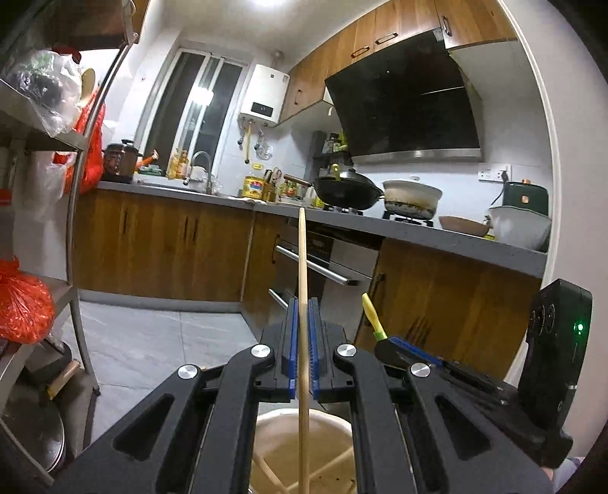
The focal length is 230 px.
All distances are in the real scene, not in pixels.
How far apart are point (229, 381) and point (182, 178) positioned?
1.970 meters

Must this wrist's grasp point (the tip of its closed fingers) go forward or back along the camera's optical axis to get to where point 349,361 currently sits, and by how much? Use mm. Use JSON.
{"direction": "back", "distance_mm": 57}

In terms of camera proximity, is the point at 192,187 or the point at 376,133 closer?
the point at 376,133

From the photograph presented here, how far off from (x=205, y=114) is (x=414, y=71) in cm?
177.6

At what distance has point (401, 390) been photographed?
0.062m

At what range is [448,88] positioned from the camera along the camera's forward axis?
26.65 inches

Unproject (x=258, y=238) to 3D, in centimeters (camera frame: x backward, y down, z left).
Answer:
(-140.7, -6.5, 25.9)

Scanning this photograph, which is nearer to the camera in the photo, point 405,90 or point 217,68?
point 405,90

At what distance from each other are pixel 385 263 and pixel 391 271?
1.19 inches

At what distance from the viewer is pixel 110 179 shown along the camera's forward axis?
3.471ft

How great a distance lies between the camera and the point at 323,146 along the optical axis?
69.91 inches

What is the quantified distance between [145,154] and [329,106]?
1.558 metres

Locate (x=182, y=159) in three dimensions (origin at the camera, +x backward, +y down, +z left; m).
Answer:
(-1.693, -0.758, 0.994)

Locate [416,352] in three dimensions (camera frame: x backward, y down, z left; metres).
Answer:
(-0.147, 0.077, -0.086)

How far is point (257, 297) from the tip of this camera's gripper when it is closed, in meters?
1.253

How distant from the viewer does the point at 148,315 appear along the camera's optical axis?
120.6 cm

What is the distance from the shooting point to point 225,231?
1436 millimetres

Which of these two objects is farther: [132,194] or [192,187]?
[192,187]

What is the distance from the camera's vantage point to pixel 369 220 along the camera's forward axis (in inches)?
23.99

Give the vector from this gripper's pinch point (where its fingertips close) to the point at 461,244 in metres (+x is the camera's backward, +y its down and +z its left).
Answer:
(-0.249, -0.044, -0.315)

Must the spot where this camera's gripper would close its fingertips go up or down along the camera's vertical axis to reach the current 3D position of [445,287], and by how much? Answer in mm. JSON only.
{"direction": "down", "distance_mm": 46}

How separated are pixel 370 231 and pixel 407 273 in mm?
152

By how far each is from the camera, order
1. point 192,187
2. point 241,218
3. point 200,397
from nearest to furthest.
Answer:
point 200,397 → point 241,218 → point 192,187

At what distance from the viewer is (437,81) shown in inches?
27.40

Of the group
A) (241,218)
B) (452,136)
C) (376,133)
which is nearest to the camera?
(452,136)

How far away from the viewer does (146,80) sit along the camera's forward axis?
119.1 cm

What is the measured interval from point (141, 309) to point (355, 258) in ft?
4.519
